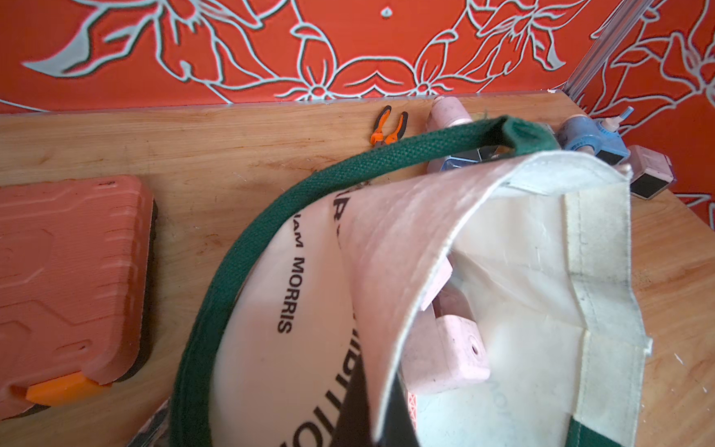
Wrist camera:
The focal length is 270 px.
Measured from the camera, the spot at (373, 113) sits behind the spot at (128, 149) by 4.7 in.
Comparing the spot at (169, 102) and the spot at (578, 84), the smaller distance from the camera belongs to the spot at (169, 102).
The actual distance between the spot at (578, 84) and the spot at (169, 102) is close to 36.7 in.
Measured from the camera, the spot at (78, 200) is 11.0 in away.
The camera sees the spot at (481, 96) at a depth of 24.5 in.
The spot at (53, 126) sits 15.7 in from the camera.
